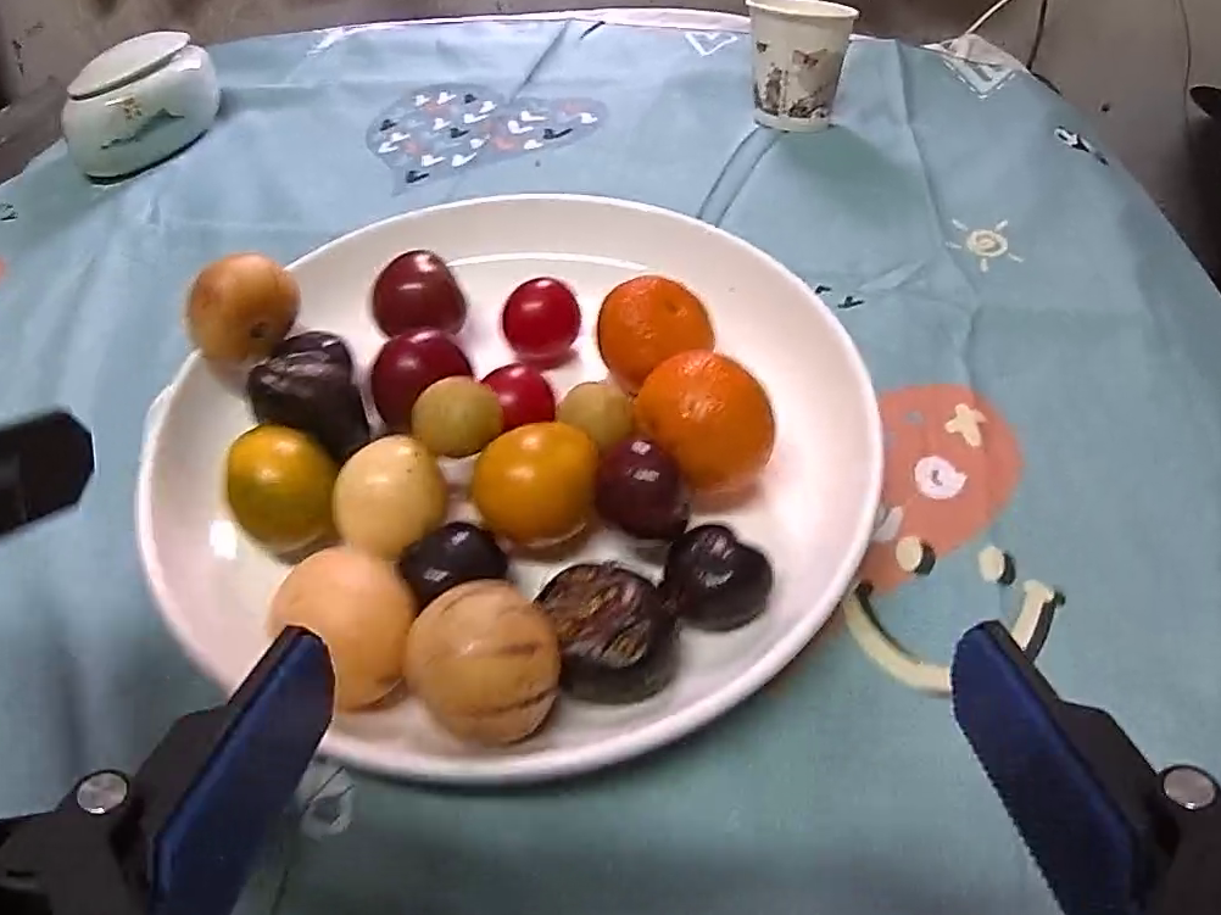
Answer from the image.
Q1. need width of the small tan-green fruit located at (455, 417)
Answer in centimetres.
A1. 2.7 centimetres

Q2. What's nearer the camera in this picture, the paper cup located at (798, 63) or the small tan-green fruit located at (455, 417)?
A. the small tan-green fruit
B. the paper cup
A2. A. the small tan-green fruit

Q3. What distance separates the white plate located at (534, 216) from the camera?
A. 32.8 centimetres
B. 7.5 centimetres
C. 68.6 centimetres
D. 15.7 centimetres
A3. A. 32.8 centimetres

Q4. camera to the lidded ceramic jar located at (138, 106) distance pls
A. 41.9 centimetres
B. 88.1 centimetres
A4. A. 41.9 centimetres

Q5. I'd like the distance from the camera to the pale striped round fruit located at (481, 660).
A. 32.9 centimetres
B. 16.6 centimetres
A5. B. 16.6 centimetres

